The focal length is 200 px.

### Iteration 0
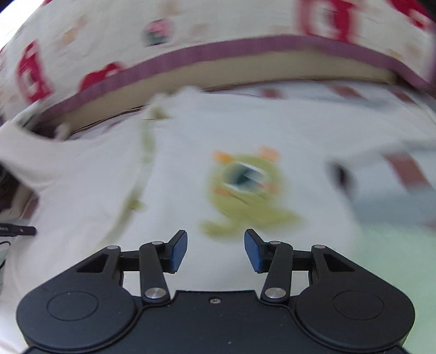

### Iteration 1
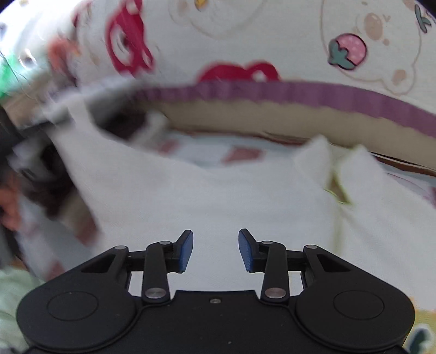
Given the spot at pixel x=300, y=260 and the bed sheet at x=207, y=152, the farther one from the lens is the bed sheet at x=207, y=152.
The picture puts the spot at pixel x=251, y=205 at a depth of 28.0 cm.
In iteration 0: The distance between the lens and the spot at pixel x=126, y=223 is 24.0 cm.
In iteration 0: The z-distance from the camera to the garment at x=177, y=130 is 34.0 cm.
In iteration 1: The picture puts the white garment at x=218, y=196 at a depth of 31.1 cm.
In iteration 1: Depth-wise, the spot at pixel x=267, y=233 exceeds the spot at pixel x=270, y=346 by 19.7 cm.
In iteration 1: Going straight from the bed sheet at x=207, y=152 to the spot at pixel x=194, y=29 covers 27.4 cm.
